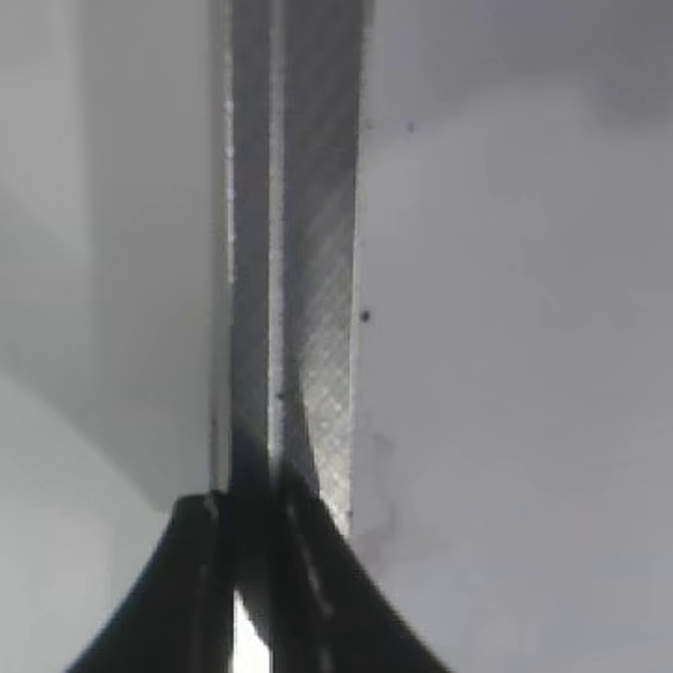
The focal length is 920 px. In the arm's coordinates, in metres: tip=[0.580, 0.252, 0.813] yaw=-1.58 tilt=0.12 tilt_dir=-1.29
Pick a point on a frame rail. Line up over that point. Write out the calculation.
Frame rail: pixel (294, 187)
Going straight down, the gripper lands at: (239, 524)
Gap right in the image ≈ 0.006 m
Gap up in the image ≈ 0.051 m
Image right, in the arm's axes = (cos(yaw), sin(yaw)) = (cos(-1.58), sin(-1.58)) = (-0.009, -1.000)
Image up, in the arm's axes = (-sin(yaw), cos(yaw)) = (1.000, -0.009)
Move = gap right × image right + gap up × image up = 0.006 × (-0.009, -1.000) + 0.051 × (1.000, -0.009) = (0.051, -0.006) m
Target = tip + move = (0.580, 0.252) + (0.051, -0.006) = (0.631, 0.246) m
Distance to move = √(0.051² + (-0.006)²) = 0.051 m
Lined up to begin with (within 0.02 m)? 0.051 ≥ 0.02, so no
